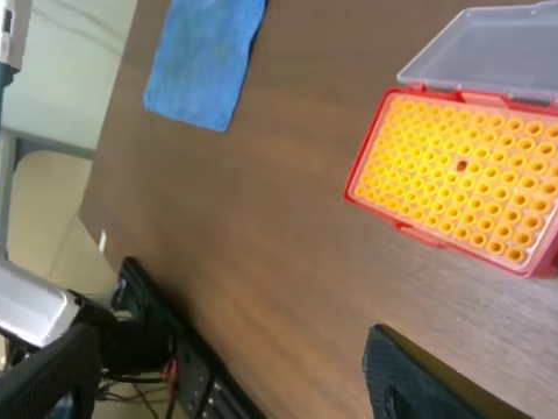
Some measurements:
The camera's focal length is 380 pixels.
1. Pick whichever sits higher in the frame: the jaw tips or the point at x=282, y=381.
The jaw tips are higher in the frame.
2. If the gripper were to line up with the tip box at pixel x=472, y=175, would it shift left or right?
Right, that's it.
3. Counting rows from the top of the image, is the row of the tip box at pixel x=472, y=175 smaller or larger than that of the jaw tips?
The row number is smaller for the tip box at pixel x=472, y=175.
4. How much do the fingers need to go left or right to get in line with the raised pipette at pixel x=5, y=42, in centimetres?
Maybe 23.5 centimetres left.
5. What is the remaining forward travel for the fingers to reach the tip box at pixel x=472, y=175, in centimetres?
Close to 13.1 centimetres.
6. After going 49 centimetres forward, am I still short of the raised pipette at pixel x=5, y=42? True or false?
false
